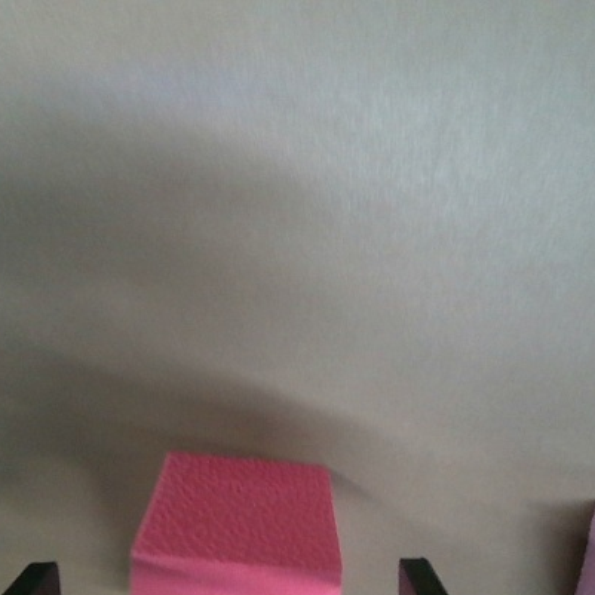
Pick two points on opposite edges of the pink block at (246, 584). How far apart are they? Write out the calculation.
Actual size ≈ 5.5 cm
Opposite edges: (132, 581), (340, 587)
Size in the image = √((340 − 132)² + (587 − 581)²) = 208 px
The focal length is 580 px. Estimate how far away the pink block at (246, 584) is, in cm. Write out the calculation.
Distance from the camera = focal length × actual size ÷ size in the image = 580 × 5.5 ÷ 208 = 15.3 cm
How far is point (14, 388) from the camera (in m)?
0.202
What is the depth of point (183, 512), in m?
0.175
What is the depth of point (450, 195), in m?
0.180
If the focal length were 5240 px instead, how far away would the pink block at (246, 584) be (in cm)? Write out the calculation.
Distance from the camera = focal length × actual size ÷ size in the image = 5240 × 5.5 ÷ 208 = 138.6 cm
